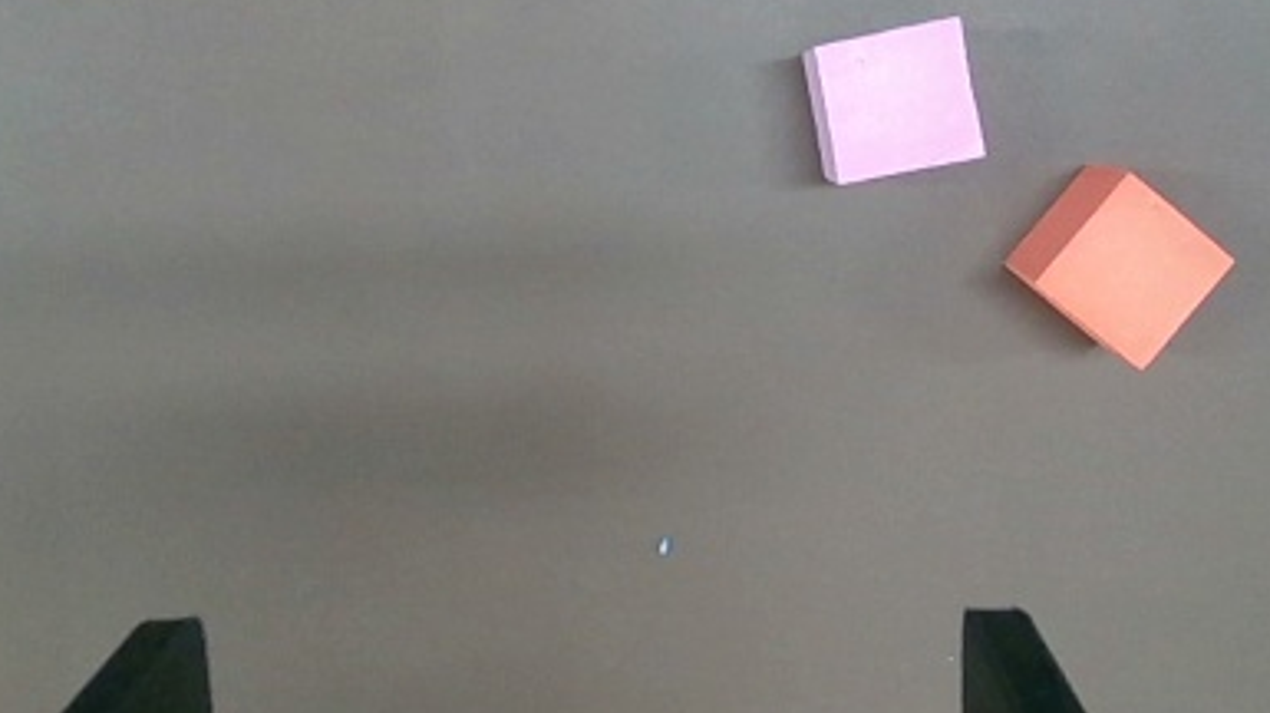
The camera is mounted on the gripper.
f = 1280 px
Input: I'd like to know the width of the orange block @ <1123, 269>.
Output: 3.0 inches
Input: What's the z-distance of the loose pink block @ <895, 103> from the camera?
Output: 21.2 inches
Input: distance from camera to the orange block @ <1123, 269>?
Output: 21.1 inches
